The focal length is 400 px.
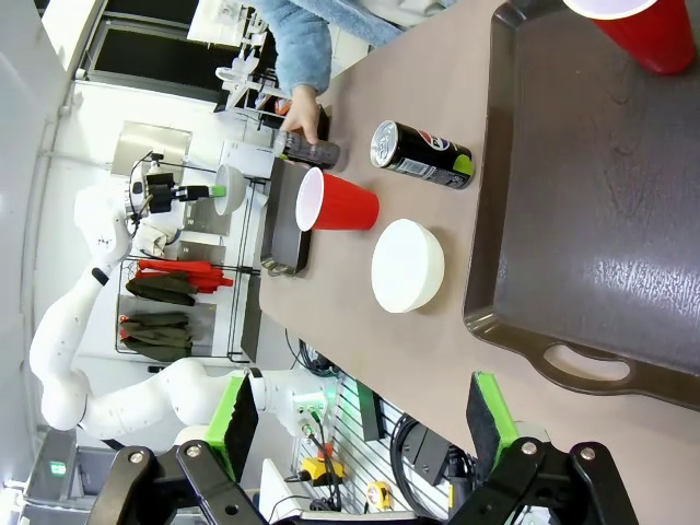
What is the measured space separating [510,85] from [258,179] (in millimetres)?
3804

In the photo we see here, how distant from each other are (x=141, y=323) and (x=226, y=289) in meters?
0.97

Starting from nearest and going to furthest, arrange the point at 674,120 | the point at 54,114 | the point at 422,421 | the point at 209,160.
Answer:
the point at 674,120 → the point at 422,421 → the point at 54,114 → the point at 209,160

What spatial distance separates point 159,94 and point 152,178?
3389 mm

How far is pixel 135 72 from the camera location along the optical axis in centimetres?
321.2

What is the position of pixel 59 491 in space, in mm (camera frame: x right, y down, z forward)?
(-2624, 1955, 2413)

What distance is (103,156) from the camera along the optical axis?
3.20 m

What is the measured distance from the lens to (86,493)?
2.67 metres

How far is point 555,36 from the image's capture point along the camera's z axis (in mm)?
332

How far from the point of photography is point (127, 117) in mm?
3254

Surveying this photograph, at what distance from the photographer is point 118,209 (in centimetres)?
73.2

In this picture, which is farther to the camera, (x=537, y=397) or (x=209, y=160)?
(x=209, y=160)

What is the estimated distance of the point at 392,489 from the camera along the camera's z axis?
73.0 centimetres

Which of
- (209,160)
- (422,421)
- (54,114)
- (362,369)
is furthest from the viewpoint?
(209,160)

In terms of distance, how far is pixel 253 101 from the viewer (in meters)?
3.34

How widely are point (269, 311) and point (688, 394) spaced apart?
3.115 feet

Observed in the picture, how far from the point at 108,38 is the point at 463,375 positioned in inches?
174.28

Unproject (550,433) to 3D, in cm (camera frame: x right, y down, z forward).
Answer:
(17.9, 14.9, 31.4)

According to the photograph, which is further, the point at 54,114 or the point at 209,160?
the point at 209,160

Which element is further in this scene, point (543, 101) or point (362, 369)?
point (362, 369)

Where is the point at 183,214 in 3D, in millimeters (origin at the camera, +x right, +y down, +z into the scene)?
(-1707, -558, 3663)

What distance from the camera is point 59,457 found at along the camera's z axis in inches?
108.16

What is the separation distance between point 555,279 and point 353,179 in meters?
0.45
